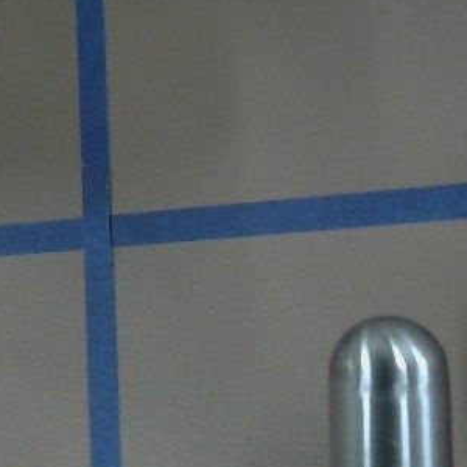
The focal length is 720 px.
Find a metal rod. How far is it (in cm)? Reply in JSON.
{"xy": [393, 456], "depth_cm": 13.2}
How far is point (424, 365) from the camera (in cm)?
14.3
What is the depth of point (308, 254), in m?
0.20
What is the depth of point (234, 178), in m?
0.21
